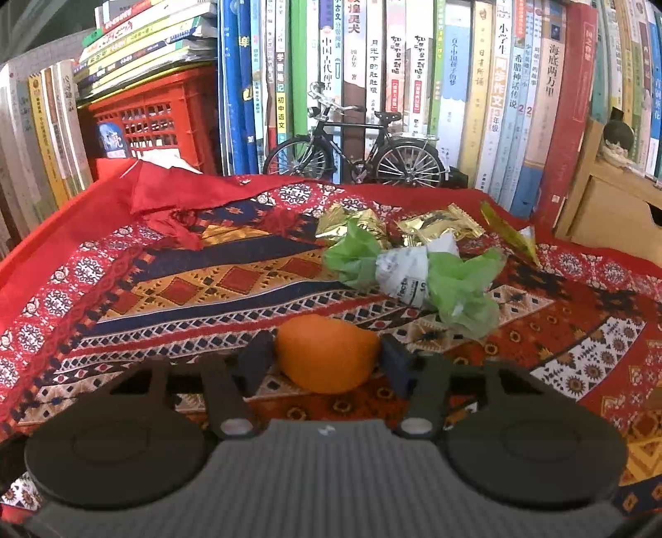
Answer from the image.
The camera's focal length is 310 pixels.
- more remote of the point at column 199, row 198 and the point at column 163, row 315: point at column 199, row 198
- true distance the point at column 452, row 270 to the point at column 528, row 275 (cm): 9.7
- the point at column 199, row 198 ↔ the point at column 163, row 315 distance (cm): 12.6
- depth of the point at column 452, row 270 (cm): 16.9
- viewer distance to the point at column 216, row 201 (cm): 26.8
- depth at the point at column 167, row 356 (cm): 16.1
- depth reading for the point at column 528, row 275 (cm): 21.0
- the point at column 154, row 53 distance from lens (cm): 22.7
